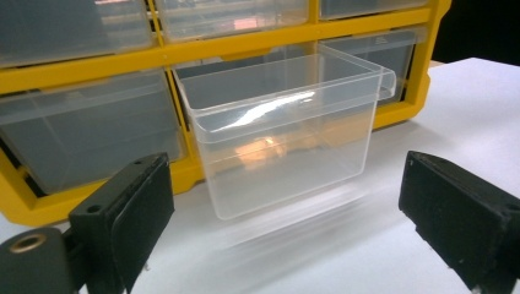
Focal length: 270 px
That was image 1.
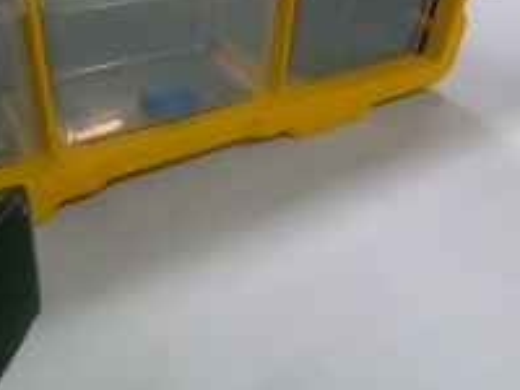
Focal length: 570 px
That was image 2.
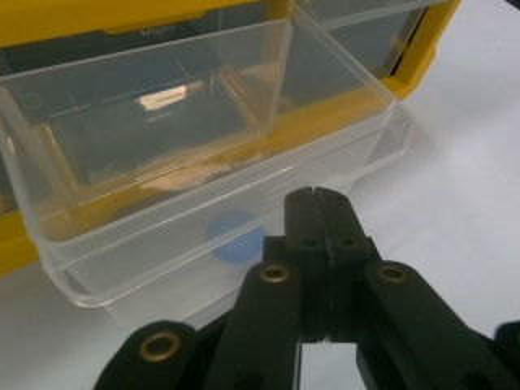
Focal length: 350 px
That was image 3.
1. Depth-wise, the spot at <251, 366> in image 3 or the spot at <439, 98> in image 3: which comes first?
the spot at <251, 366> in image 3
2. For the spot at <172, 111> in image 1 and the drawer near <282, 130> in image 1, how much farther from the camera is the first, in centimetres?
approx. 6.1 centimeters
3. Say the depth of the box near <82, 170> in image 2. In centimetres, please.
approx. 24.3 centimeters
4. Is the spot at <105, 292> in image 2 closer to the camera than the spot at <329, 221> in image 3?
no
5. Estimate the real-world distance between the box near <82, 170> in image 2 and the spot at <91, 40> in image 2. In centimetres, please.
approx. 5.6 centimeters
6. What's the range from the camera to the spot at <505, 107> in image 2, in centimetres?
approx. 37.3 centimeters
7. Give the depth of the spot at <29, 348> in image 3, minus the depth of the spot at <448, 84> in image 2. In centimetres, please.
-22.7 centimeters
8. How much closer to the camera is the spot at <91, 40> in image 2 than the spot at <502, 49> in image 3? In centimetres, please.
12.6 centimeters
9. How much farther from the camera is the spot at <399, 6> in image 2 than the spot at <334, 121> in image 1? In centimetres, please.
16.4 centimeters
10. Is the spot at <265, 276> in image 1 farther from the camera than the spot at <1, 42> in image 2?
no
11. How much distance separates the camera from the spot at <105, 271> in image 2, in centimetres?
approx. 22.8 centimeters
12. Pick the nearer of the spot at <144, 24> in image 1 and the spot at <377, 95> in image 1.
the spot at <377, 95> in image 1
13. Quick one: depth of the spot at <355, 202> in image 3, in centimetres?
approx. 22.5 centimeters
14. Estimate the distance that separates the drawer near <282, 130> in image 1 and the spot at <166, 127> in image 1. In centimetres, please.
approx. 11.3 centimeters
